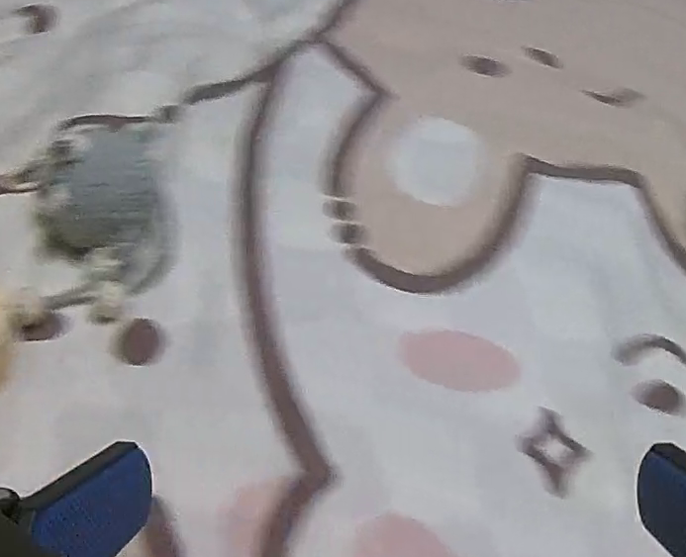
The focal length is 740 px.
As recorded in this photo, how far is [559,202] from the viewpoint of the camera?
358 millimetres

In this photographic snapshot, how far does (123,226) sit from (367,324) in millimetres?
107

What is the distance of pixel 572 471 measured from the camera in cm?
26.3

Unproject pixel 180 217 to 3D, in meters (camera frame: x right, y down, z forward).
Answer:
(-0.072, -0.027, 0.321)

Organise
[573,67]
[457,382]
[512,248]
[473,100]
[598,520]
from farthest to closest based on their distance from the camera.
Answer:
[573,67]
[473,100]
[512,248]
[457,382]
[598,520]

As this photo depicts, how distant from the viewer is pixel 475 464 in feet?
0.855

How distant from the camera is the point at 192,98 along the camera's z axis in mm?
375

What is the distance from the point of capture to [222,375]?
27.1cm

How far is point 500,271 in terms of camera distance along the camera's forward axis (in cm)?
32.3

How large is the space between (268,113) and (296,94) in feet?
0.072

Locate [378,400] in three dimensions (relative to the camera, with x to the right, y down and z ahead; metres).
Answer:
(0.013, 0.045, 0.273)

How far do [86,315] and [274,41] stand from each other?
0.215 metres

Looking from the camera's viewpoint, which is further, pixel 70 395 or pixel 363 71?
pixel 363 71

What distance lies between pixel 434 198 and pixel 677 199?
0.462 ft

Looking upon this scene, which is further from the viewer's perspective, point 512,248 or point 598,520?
point 512,248

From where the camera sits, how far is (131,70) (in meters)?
0.386

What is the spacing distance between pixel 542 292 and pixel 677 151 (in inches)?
6.16

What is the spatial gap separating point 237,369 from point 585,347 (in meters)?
0.145

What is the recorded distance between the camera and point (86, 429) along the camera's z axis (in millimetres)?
249

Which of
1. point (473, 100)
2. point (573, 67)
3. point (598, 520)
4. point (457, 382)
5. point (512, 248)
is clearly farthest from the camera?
point (573, 67)

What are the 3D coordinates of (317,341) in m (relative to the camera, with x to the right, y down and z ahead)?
(-0.010, 0.025, 0.287)

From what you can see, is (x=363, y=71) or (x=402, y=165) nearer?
(x=402, y=165)

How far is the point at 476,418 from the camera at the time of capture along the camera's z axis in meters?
0.273
